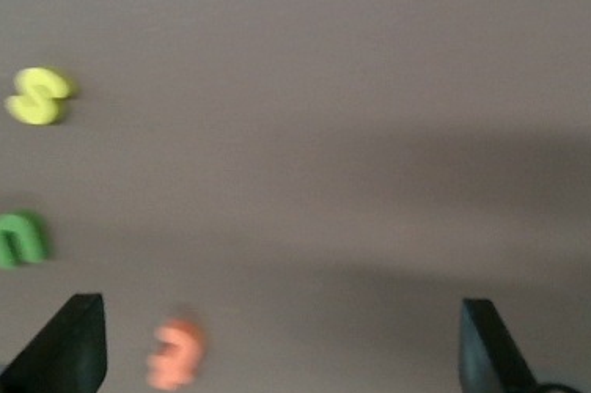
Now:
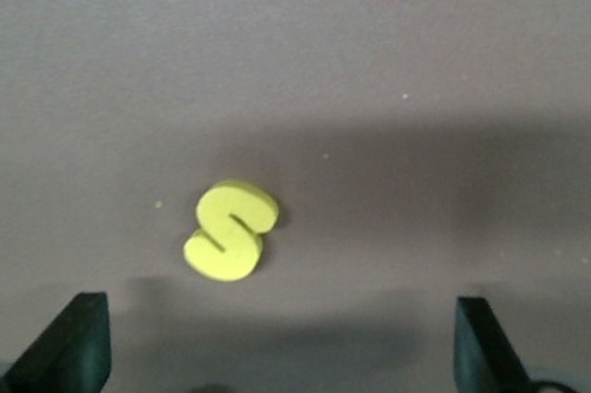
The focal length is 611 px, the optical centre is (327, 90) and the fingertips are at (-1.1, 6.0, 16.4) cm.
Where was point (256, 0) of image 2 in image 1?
out of view
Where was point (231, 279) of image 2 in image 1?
[37, 123]
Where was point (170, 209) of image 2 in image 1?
[0, 77]
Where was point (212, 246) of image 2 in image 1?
[24, 101]
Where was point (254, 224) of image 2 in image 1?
[56, 92]
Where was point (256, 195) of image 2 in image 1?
[59, 75]
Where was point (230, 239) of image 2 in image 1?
[38, 99]
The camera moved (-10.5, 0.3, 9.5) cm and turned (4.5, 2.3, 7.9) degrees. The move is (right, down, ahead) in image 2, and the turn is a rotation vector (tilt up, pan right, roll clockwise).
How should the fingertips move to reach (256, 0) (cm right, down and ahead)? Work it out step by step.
In image 1: out of view, so can't triangulate
Depth by eye ≈ 15.9 cm
Right of the camera = (x - centre x) * depth / focal length = (256 - 327) * 15.9 / 611 = -1.8 cm
Down from the camera = (y - centre y) * depth / focal length = (0 - 90) * 15.9 / 611 = -2.3 cm
Offset = (right, down, depth) - fingertips = (-1.8, -2.3, 15.9) - (-1.1, 6.0, 16.4) = (-0.7, -8.3, -0.5) cm
Between the fingers? no
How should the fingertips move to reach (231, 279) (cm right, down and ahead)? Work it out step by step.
In image 1: (37, 123)
Lens distortion: small
Without the rotation = (37, 123) rotated by (-4.5, -2.3, -7.9) degrees = (14, 215)
Parallax in x = 14 - 231 = -217 px
Pixels from centre = 14 - 327 = -313 px
Depth = (focal length * move right - pixels from centre * move ahead) / parallax = (611 * (-10.5) - (-313) * 9.5) / (-217) = (-6415.5 - (-2973.5)) / (-217) = -3442 / (-217) = 15.9 cm
Right of the camera = (x - centre x) * depth / focal length = (231 - 327) * 15.9 / 611 = -2.5 cm
Down from the camera = (y - centre y) * depth / focal length = (279 - 90) * 15.9 / 611 = 4.9 cm
Offset = (right, down, depth) - fingertips = (-2.5, 4.9, 15.9) - (-1.1, 6.0, 16.4) = (-1.4, -1.1, -0.5) cm
Between the fingers? maybe
